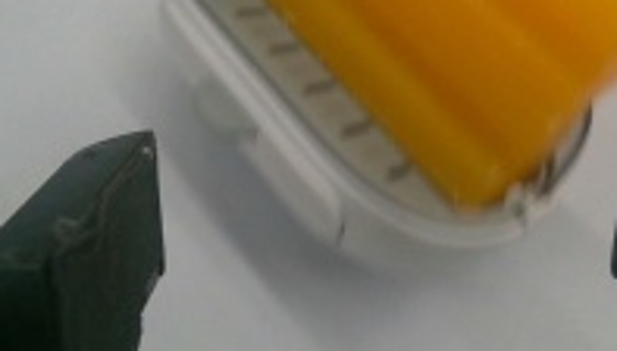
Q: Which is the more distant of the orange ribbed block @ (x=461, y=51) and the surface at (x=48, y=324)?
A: The orange ribbed block @ (x=461, y=51) is further.
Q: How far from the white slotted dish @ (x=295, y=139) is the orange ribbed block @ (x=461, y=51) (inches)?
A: I get 1.9 in.
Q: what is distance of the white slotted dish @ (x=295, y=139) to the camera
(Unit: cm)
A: The depth is 18.0 cm.
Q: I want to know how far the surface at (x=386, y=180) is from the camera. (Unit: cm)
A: About 17.8 cm from the camera.
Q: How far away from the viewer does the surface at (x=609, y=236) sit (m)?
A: About 0.215 m from the camera.
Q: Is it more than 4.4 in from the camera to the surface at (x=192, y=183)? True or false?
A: True
